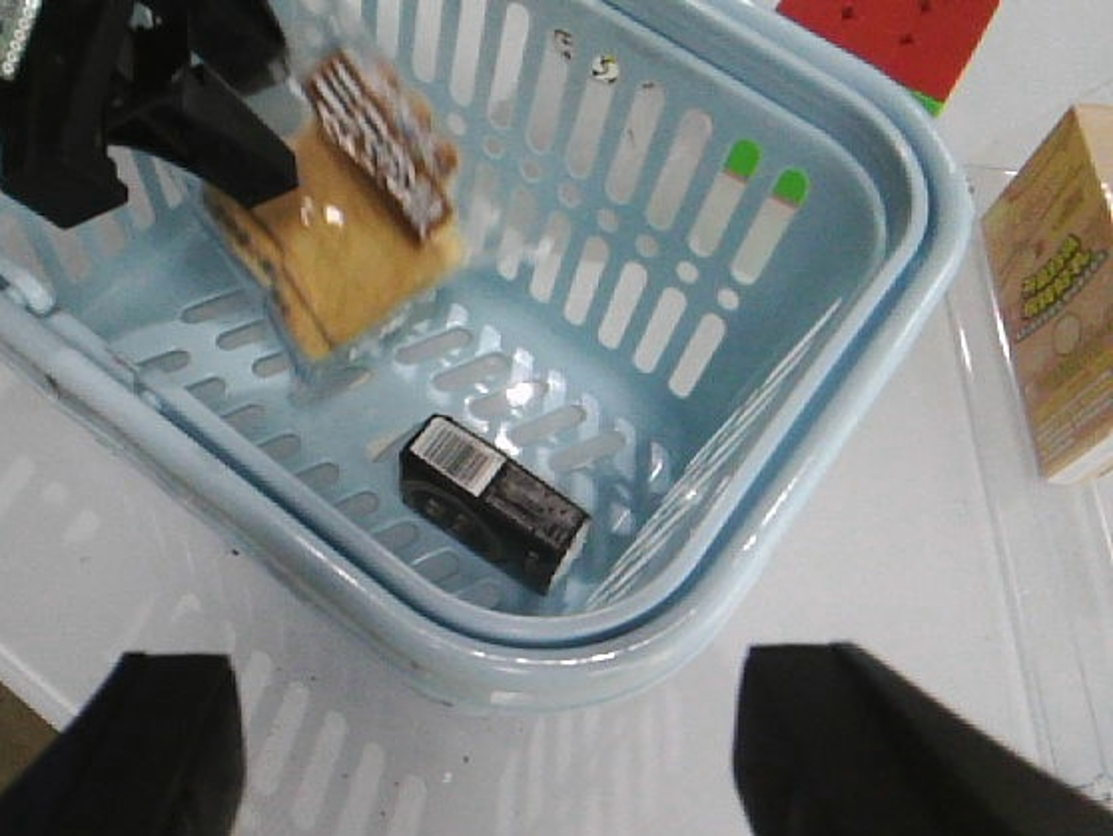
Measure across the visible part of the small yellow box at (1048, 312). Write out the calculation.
Actual size ≈ 16.3 cm
Edges: (1048, 136), (1048, 477)
Size in the image = 477 - 136 = 341 px
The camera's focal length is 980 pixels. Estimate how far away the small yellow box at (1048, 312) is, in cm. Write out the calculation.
Depth = focal length · actual size / size in the image = 980 · 16.3 / 341 = 46.8 cm
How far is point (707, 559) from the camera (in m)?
0.222
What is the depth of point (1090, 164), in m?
0.439
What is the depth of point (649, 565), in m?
0.235
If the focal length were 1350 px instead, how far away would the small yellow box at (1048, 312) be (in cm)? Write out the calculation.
Depth = focal length · actual size / size in the image = 1350 · 16.3 / 341 = 64.5 cm
